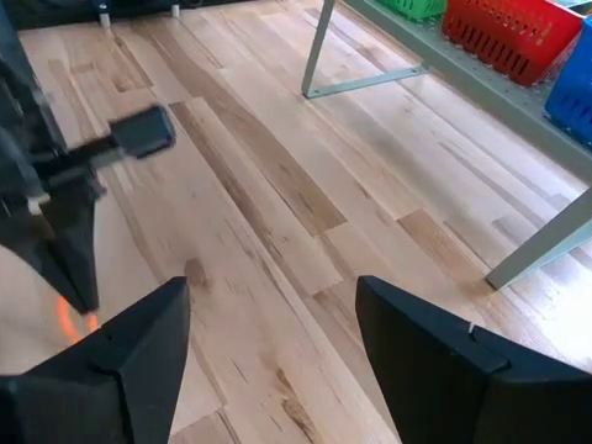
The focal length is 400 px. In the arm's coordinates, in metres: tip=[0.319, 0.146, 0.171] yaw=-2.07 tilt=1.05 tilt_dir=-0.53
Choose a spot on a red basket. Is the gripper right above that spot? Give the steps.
Red basket: pixel (519, 32)
Going straight down, the gripper lands at: (245, 436)
Gap right in the image ≈ 0.187 m
Gap up in the image ≈ 0.227 m
Image right, in the arm's axes = (cos(yaw), sin(yaw)) = (cos(-2.07), sin(-2.07)) = (-0.479, -0.878)
Image up, in the arm's axes = (-sin(yaw), cos(yaw)) = (0.878, -0.479)
Move = gap right × image right + gap up × image up = 0.187 × (-0.479, -0.878) + 0.227 × (0.878, -0.479) = (0.110, -0.273) m
Goal = tip + move = (0.319, 0.146) + (0.110, -0.273) = (0.429, -0.127) m
Distance to move = √(0.110² + (-0.273)²) = 0.294 m
Lined up (within 0.02 m)? 0.294 ≥ 0.02, so no
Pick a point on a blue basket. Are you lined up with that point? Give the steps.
Blue basket: pixel (587, 106)
Going straight down, the gripper lands at: (245, 436)
Gap right in the image ≈ 0.206 m
Gap up in the image ≈ 0.157 m
Image right, in the arm's axes = (cos(yaw), sin(yaw)) = (cos(-2.07), sin(-2.07)) = (-0.479, -0.878)
Image up, in the arm's axes = (-sin(yaw), cos(yaw)) = (0.878, -0.479)
Move = gap right × image right + gap up × image up = 0.206 × (-0.479, -0.878) + 0.157 × (0.878, -0.479) = (0.039, -0.256) m
Goal = tip + move = (0.319, 0.146) + (0.039, -0.256) = (0.358, -0.110) m
Distance to move = √(0.039² + (-0.256)²) = 0.259 m
Lined up (within 0.02 m)? 0.259 ≥ 0.02, so no
